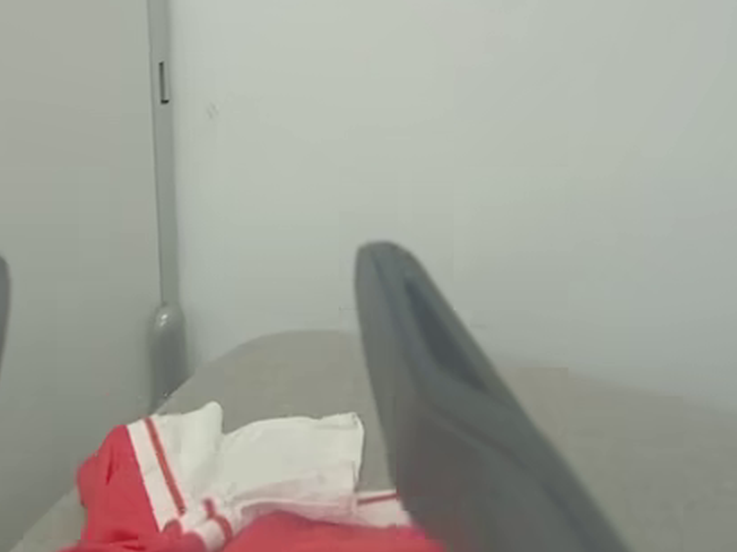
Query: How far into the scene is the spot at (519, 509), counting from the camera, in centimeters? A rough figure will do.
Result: 7 cm.
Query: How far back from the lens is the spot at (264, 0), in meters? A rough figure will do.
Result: 0.67 m.
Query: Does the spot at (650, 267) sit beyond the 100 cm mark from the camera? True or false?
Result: False.
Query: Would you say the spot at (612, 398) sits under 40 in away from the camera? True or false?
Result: True.
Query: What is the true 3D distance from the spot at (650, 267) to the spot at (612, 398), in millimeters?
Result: 181 mm.
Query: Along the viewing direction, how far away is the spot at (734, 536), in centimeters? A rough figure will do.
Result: 41 cm.
